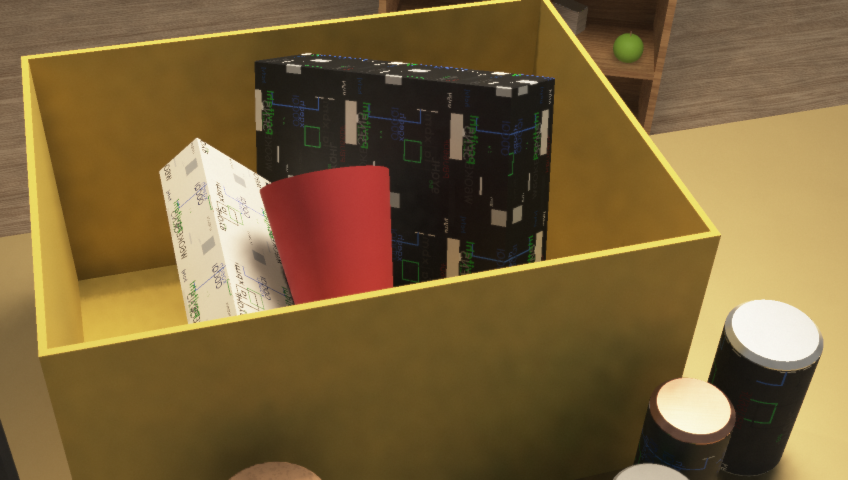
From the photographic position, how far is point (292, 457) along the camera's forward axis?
2.348ft

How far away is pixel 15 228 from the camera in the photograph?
2280mm

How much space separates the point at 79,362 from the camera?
0.612m

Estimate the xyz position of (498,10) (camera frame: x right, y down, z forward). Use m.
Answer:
(0.059, -0.181, 0.900)

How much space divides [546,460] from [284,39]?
36.6 centimetres

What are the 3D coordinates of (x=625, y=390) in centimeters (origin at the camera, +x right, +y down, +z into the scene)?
(13.6, 10.2, 77.1)

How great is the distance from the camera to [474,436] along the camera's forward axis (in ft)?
2.480

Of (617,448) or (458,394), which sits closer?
(458,394)

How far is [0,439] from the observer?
0.514 m

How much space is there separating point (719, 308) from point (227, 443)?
0.463 meters

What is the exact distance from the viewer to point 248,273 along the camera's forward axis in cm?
70.5

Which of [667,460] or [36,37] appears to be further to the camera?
[36,37]

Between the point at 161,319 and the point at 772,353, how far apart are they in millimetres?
475

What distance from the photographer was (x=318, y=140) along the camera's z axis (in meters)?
0.800

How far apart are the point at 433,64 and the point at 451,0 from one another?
1.699 meters

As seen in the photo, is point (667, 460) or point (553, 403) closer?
point (667, 460)

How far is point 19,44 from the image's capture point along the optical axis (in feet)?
9.145
